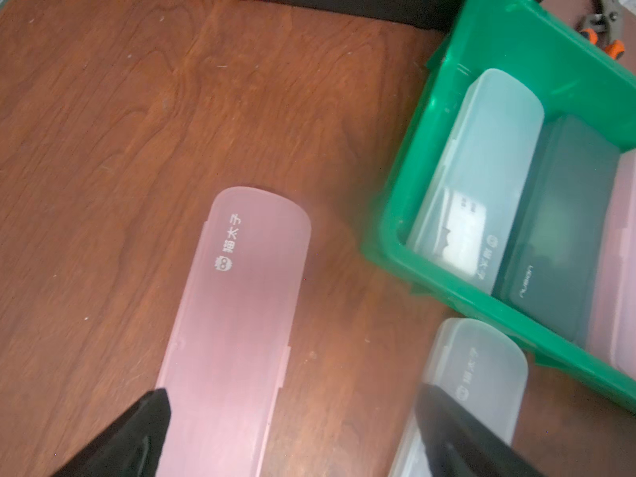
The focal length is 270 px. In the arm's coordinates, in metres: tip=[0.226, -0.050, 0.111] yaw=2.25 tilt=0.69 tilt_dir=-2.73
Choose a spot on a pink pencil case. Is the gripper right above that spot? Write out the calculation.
Pink pencil case: pixel (225, 361)
Where the gripper would land: (268, 352)
Error right in the picture: about -0.027 m
Error up in the picture: about -0.005 m
Picture right, in the arm's axes = (cos(yaw), sin(yaw)) = (cos(2.25), sin(2.25)) = (-0.628, 0.778)
Picture up, in the arm's axes = (-sin(yaw), cos(yaw)) = (-0.778, -0.628)
Move = error right * picture right + error up * picture up = -0.027 * (-0.628, 0.778) + (-0.005) * (-0.778, -0.628) = (0.021, -0.018) m
Goal = tip + move = (0.226, -0.050) + (0.021, -0.018) = (0.247, -0.068) m
Distance to move = sqrt(0.021^2 + (-0.018)^2) = 0.028 m
Lined up (within 0.02 m)? 0.028 >= 0.02, so no
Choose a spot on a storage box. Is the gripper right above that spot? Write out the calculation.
Storage box: pixel (545, 280)
Where the gripper would land: (268, 352)
Error right in the picture: about 0.227 m
Error up in the picture: about 0.046 m
Picture right, in the arm's axes = (cos(yaw), sin(yaw)) = (cos(2.25), sin(2.25)) = (-0.628, 0.778)
Picture up, in the arm's axes = (-sin(yaw), cos(yaw)) = (-0.778, -0.628)
Move = error right * picture right + error up * picture up = 0.227 * (-0.628, 0.778) + 0.046 * (-0.778, -0.628) = (-0.178, 0.148) m
Goal = tip + move = (0.226, -0.050) + (-0.178, 0.148) = (0.048, 0.098) m
Distance to move = sqrt((-0.178)^2 + 0.148^2) = 0.231 m
Lined up (within 0.02 m)? 0.231 >= 0.02, so no
